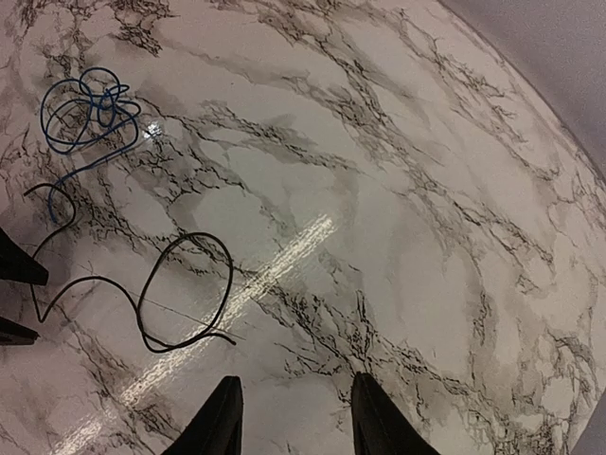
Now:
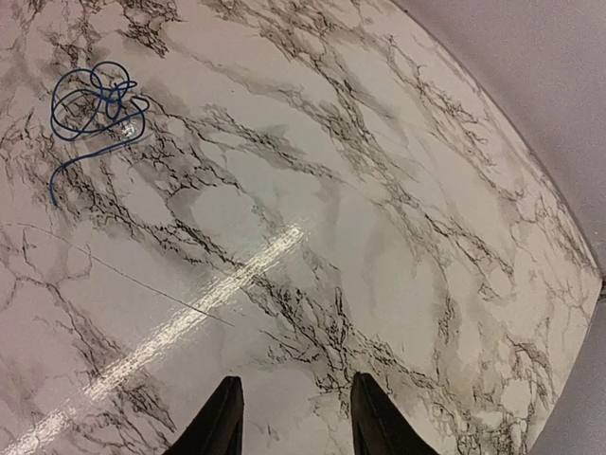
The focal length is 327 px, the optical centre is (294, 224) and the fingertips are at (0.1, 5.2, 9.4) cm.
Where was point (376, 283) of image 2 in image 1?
[402, 283]
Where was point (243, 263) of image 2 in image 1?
[253, 270]
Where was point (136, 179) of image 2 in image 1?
[135, 188]
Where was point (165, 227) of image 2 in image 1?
[167, 236]
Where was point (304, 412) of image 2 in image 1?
[326, 428]
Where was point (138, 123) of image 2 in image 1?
[132, 128]
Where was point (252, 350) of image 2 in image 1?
[267, 364]
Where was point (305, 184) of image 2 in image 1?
[317, 178]
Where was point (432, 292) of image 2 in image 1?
[465, 289]
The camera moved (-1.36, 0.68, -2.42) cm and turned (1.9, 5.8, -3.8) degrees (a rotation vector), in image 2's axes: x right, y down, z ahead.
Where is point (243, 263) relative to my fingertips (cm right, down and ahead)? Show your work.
Match in image 1: (253, 270)
Lens distortion: small
With the camera's turn undone = (253, 270) rotated by (-1.9, -5.8, 3.8) degrees = (215, 278)
Parallax in x = 215 − 243 = -28 px
Pixels from centre = 215 − 294 = -79 px
Depth = (focal length × move right − pixels from centre × move ahead) / parallax = (327 × (-1.36) − (-79) × (-2.42)) / (-28) = (-444.72 − 191.18) / (-28) = -635.9 / (-28) = 22.7 cm
Right of the camera = (x − centre x) × depth / focal length = (243 − 294) × 22.7 / 327 = -3.5 cm
Down from the camera = (y − centre y) × depth / focal length = (263 − 224) × 22.7 / 327 = 2.7 cm
From the fingertips = (right, down, depth) − fingertips = (-3.5, 2.7, 22.7) − (0.1, 5.2, 9.4) = (-3.6, -2.5, 13.3) cm
Between the fingers? no
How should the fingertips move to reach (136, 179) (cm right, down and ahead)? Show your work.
Match in image 1: (135, 188)
Lens distortion: large, but it mostly cancels out here
With the camera's turn undone = (135, 188) rotated by (-1.9, -5.8, 3.8) degrees = (95, 185)
Parallax in x = 95 − 136 = -41 px
Pixels from centre = 95 − 294 = -199 px
Depth = (focal length × move right − pixels from centre × move ahead) / parallax = (327 × (-1.36) − (-199) × (-2.42)) / (-41) = (-444.72 − 481.58) / (-41) = -926.3 / (-41) = 22.6 cm
Right of the camera ≈ -12.0 cm
Down from the camera ≈ -3.4 cm
From the fingertips = (right, down, depth) − fingertips = (-12.0, -3.4, 22.6) − (0.1, 5.2, 9.4) = (-12.1, -8.6, 13.2) cm
Between the fingers? no
